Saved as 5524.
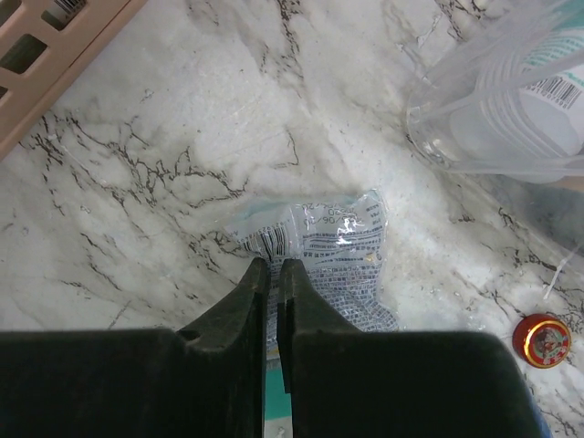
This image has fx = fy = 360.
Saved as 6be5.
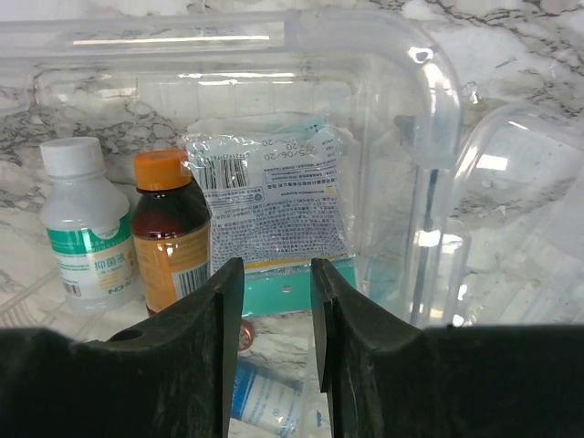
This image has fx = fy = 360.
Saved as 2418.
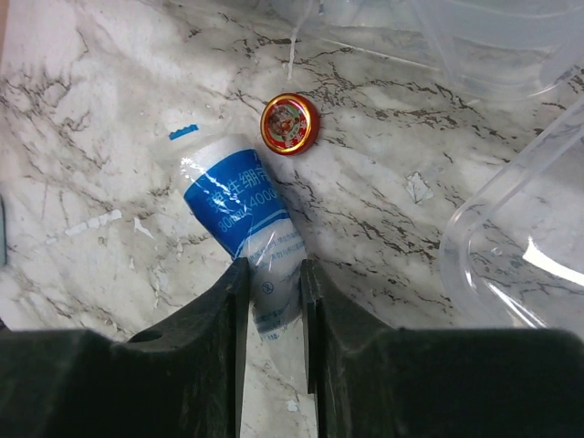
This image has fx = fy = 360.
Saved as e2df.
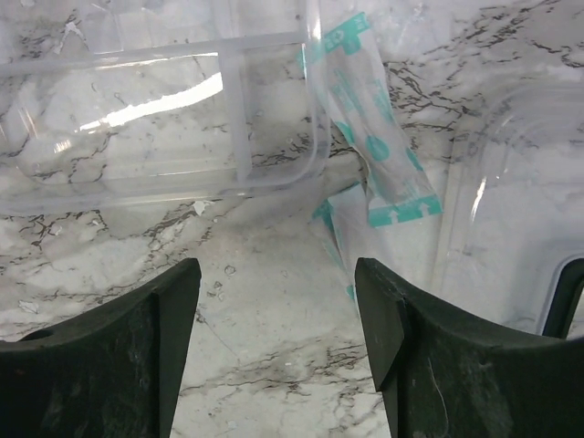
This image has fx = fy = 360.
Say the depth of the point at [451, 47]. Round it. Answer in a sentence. Looking through the camera, the point at [451, 47] is about 0.15 m away.
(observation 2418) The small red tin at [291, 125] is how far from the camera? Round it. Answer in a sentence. The small red tin at [291, 125] appears at a camera distance of 0.15 m.
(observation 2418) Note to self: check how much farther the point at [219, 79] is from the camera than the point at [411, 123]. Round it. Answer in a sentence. The front-to-back separation from the point at [411, 123] back to the point at [219, 79] is 0.04 m.
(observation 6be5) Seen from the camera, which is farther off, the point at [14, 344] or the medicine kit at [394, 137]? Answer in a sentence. Out of the point at [14, 344] and the medicine kit at [394, 137], the one further from the camera is the medicine kit at [394, 137].
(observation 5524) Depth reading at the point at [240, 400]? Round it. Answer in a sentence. Relative to the camera, the point at [240, 400] sits at a depth of 0.06 m.
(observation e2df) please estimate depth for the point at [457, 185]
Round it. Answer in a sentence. The distance between the lens and the point at [457, 185] is 0.17 m.
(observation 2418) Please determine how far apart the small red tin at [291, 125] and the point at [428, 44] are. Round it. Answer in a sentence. Measured in 3D, the distance from the small red tin at [291, 125] to the point at [428, 44] is 0.06 m.
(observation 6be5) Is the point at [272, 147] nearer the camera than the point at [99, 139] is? Yep
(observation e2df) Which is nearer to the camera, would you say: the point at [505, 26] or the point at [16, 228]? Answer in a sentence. Looking at the point at [505, 26] and the point at [16, 228], the camera sits closer to the point at [505, 26].
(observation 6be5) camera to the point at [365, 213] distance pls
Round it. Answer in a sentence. The image puts the point at [365, 213] at a depth of 0.22 m.
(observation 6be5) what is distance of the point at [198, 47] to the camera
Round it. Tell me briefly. The point at [198, 47] is at a depth of 0.19 m.
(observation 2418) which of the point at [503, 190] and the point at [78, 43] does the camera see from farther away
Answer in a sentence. Between the point at [503, 190] and the point at [78, 43], the more distant from the lens is the point at [78, 43].
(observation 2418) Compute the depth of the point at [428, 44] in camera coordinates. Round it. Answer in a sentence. The camera is separated from the point at [428, 44] by 0.13 m.
